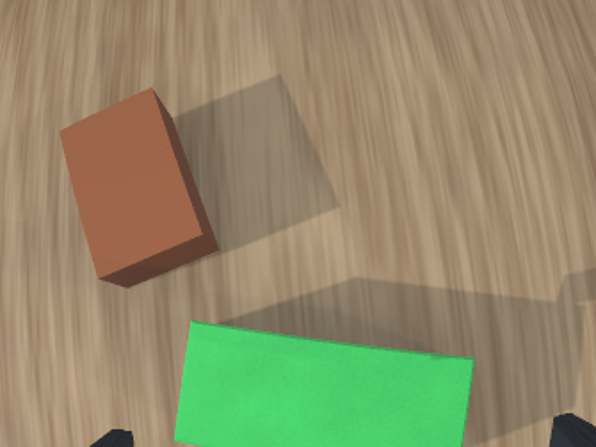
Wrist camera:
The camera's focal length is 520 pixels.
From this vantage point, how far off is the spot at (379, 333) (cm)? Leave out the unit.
18.6
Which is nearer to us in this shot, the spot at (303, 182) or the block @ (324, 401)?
block @ (324, 401)
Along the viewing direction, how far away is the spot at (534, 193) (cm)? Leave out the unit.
19.5
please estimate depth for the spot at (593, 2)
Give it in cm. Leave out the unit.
21.6
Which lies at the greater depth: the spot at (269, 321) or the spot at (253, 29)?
spot at (253, 29)
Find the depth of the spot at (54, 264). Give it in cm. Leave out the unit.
19.9
